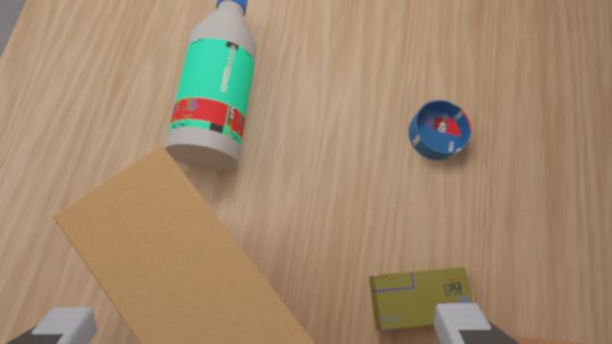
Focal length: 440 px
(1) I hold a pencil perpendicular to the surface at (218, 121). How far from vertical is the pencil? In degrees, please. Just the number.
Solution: 25
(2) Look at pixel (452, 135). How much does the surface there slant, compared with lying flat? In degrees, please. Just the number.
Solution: 0
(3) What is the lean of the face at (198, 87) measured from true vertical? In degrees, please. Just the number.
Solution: 74
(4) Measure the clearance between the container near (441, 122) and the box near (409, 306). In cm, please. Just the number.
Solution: 10.9
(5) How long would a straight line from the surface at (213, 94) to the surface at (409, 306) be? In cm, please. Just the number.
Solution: 25.2
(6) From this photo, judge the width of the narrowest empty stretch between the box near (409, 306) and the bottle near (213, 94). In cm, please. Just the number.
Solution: 15.8
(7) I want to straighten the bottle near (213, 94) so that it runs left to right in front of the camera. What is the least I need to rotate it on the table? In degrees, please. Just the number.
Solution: 84
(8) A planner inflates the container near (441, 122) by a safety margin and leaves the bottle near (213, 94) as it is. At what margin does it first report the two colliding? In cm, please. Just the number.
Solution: 16.5
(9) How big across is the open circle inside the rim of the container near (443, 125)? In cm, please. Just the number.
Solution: 5.5
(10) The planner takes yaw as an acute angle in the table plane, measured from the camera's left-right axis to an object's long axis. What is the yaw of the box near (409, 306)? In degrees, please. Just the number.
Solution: 6
